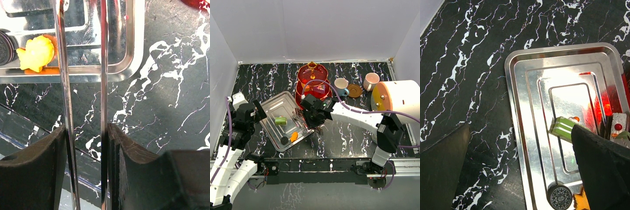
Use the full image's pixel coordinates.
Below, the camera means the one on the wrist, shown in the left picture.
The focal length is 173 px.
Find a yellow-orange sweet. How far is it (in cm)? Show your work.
Position in the image: (36, 53)
Opposite edges: (30, 39), (41, 70)
Size in the image = sqrt((41 - 30)^2 + (70 - 39)^2) = 33 px
True size: about 4.1 cm
Distance from the camera = focal length * true size / size in the image = 173 * 4.1 / 33 = 21.5 cm
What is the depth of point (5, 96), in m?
0.28
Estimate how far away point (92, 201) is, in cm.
37.0
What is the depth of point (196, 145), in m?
0.26
